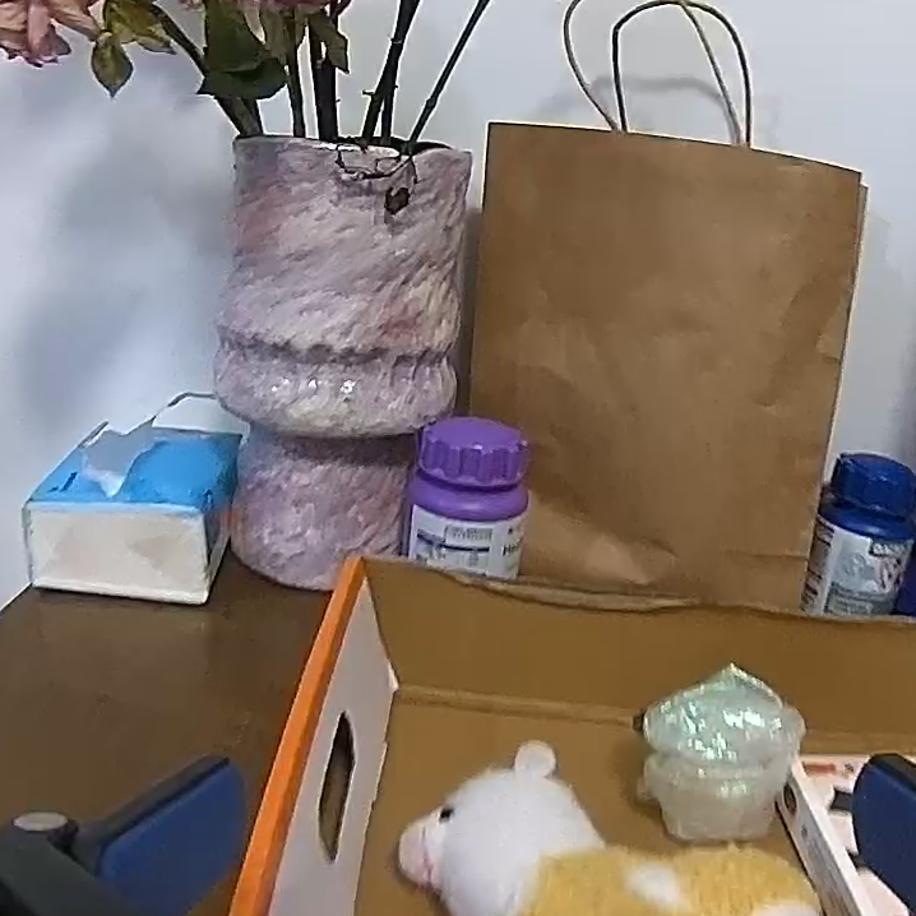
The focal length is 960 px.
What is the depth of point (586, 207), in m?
0.478
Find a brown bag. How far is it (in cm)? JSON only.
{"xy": [660, 319], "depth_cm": 48.5}
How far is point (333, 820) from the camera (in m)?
0.301
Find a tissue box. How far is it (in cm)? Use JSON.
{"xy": [135, 514], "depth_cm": 45.4}
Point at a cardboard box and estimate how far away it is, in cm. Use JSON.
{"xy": [433, 670], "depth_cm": 42.3}
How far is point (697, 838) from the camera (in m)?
0.354
